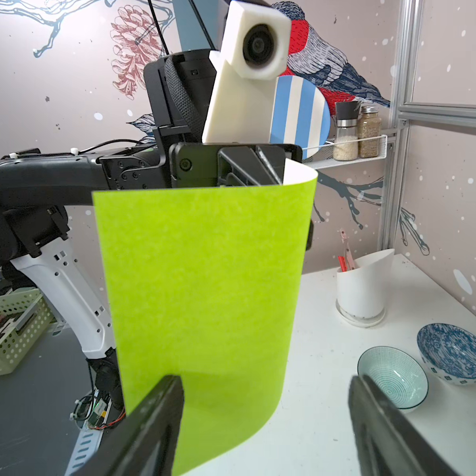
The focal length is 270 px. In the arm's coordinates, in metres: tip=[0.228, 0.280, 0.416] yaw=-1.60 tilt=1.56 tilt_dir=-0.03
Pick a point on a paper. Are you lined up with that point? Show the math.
Paper: pixel (203, 252)
Spot straight below the gripper: below the image
Error right in the image ~ -0.017 m
Error up in the image ~ 0.010 m
Image right, in the arm's axes = (cos(yaw), sin(yaw)) = (cos(-1.60), sin(-1.60)) = (-0.029, -1.000)
Image up, in the arm's axes = (-sin(yaw), cos(yaw)) = (1.000, -0.029)
Move = error right * image right + error up * image up = -0.017 * (-0.029, -1.000) + 0.010 * (1.000, -0.029) = (0.010, 0.017) m
New position = tip + move = (0.228, 0.280) + (0.010, 0.017) = (0.238, 0.297) m
Length of the move = sqrt(0.010**2 + 0.017**2) = 0.01972 m
Lined up (within 0.02 m)? 0.01972 < 0.02, so yes
